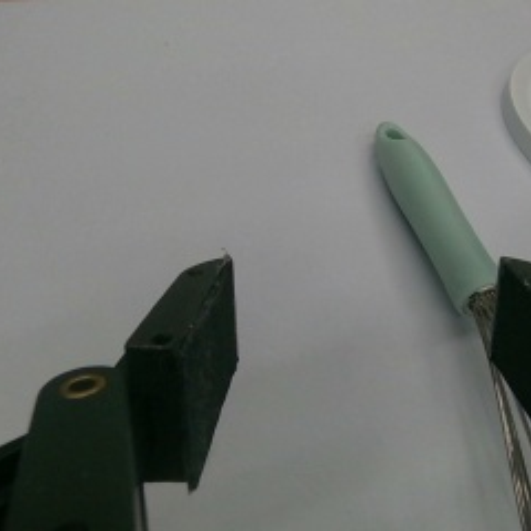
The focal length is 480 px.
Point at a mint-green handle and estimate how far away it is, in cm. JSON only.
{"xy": [465, 266], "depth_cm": 18.4}
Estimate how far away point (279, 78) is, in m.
0.299
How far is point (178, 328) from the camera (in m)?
0.075
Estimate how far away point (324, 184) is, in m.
0.242
